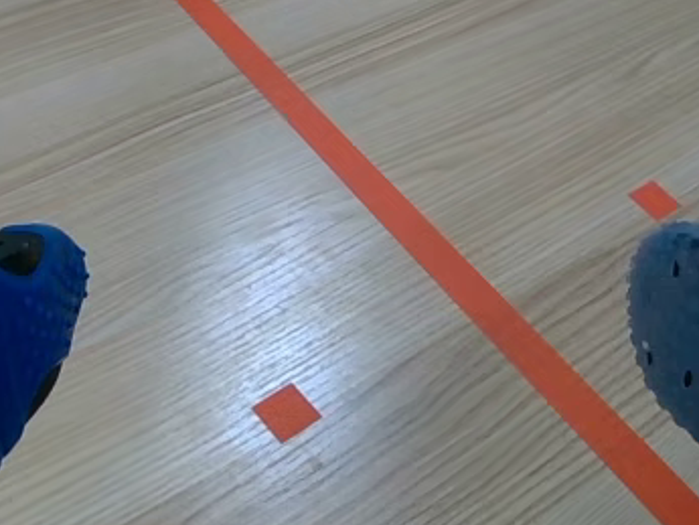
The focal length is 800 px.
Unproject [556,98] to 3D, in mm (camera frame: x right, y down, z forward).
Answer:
(115, -92, 449)

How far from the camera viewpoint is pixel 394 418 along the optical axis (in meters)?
0.32

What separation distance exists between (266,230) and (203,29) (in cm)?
16.1

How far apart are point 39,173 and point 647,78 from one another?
0.34 m

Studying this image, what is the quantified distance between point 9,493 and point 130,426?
5.0cm

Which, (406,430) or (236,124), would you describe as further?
(236,124)

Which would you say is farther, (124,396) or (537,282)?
(537,282)

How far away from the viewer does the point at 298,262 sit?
364mm

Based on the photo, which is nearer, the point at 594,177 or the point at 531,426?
the point at 531,426

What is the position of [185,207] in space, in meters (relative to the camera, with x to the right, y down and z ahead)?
(-0.079, -0.026, 0.379)

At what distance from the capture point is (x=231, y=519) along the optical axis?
11.43 inches

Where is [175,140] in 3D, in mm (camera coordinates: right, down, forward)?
(-90, -63, 405)

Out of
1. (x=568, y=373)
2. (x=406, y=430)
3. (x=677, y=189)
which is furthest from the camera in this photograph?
(x=677, y=189)

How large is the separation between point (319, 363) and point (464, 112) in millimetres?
177

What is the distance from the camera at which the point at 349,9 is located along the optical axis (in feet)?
1.59

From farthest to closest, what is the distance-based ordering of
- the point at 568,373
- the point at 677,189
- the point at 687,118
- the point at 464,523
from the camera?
the point at 687,118, the point at 677,189, the point at 568,373, the point at 464,523

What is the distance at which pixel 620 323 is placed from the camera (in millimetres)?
357

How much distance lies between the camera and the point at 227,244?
1.205 feet

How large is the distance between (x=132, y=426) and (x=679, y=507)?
20.9 centimetres

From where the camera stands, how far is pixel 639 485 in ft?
1.02

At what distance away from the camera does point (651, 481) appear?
31.2cm

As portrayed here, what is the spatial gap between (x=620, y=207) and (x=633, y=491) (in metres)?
0.15

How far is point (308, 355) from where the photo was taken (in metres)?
0.34
